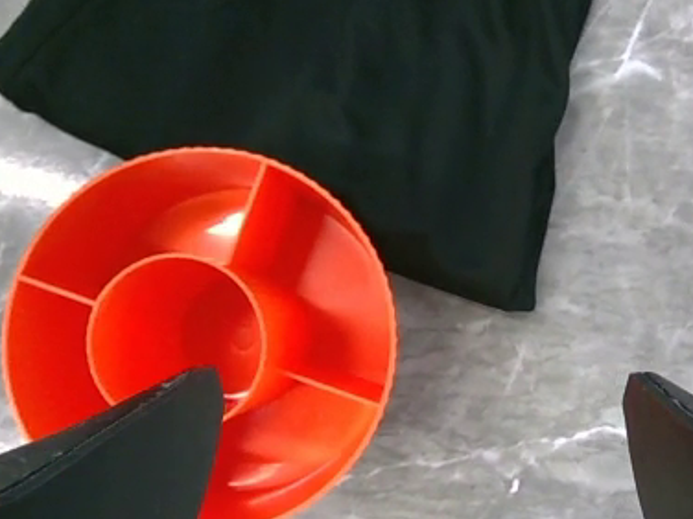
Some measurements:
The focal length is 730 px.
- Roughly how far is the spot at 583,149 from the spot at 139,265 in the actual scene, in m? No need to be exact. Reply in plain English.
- Straight-line distance, the spot at 583,149 to the spot at 139,265: 0.23 m.
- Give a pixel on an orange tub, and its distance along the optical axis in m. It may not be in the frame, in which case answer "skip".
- 347,256, 0.34 m
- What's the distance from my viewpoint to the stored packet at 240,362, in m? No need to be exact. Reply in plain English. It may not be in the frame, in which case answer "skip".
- skip
